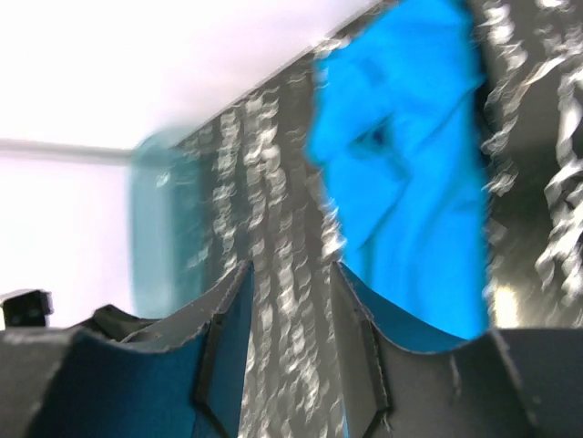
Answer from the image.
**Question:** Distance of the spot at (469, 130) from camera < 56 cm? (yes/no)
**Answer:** Yes

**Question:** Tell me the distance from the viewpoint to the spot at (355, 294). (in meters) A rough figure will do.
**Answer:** Around 0.10 m.

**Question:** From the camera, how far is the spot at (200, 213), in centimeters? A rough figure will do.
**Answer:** 68 cm, roughly.

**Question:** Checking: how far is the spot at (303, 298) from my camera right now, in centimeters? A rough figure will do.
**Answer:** Maybe 45 cm.

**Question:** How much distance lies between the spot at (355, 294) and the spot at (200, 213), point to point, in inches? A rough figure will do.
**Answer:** Estimated: 24 in.

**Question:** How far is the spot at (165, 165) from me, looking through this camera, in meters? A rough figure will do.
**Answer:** Roughly 0.83 m from the viewpoint.

